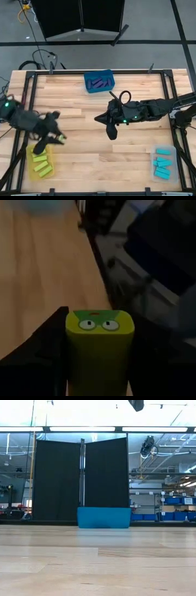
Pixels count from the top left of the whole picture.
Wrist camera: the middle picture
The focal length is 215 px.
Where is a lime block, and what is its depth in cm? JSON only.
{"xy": [100, 350], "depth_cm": 7.7}
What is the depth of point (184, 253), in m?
1.09
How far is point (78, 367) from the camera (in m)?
0.08
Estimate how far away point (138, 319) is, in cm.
8.7
